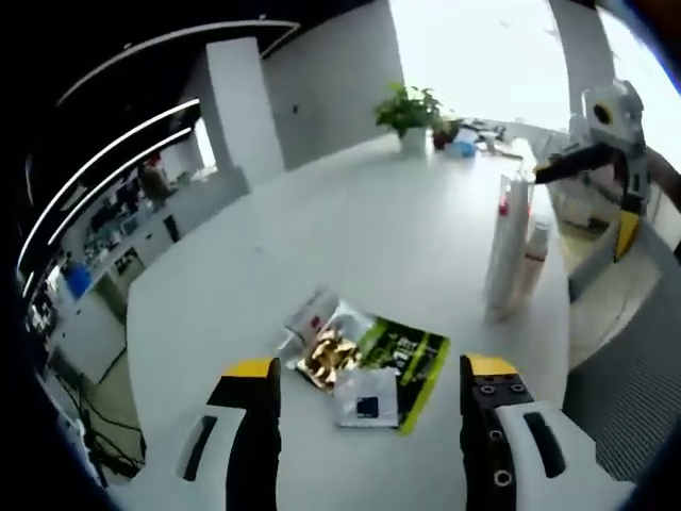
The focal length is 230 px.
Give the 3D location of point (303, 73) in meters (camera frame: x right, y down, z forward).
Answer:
(-0.758, -2.396, 2.060)

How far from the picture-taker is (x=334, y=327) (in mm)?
279

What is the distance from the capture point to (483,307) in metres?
0.259

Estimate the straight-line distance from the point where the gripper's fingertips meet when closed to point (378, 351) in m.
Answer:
0.127

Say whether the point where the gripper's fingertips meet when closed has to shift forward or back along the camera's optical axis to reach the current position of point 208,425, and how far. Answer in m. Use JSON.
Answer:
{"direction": "back", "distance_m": 0.076}

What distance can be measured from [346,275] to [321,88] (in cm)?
283.0

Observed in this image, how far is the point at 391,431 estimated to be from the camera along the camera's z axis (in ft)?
0.552

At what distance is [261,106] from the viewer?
201.7cm

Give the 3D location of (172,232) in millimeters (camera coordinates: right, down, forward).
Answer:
(-1654, -257, 1433)

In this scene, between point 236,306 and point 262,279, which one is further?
point 262,279

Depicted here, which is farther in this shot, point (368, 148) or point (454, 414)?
point (368, 148)

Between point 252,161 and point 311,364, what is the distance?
270.2 centimetres

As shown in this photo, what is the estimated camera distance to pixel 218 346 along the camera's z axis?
277 millimetres

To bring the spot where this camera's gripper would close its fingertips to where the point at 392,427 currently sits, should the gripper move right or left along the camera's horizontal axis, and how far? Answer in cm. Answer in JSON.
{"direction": "right", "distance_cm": 3.0}

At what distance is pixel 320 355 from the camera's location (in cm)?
24.6

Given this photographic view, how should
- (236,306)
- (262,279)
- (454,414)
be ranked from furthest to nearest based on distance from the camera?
(262,279)
(236,306)
(454,414)

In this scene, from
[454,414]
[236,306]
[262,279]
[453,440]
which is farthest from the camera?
[262,279]

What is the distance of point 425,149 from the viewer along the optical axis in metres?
0.955

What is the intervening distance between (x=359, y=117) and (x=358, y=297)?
2616mm

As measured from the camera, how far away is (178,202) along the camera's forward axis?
0.816m

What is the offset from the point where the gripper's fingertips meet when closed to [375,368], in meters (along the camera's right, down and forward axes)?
(0.015, 0.063, 0.098)

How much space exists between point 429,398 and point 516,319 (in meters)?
0.149

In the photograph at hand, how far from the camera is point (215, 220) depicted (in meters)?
0.755

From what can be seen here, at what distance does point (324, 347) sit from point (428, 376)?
0.408 feet

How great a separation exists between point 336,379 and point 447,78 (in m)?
2.470

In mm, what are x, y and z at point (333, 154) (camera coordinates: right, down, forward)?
(-177, -640, 1235)

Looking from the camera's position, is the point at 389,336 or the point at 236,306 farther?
the point at 236,306
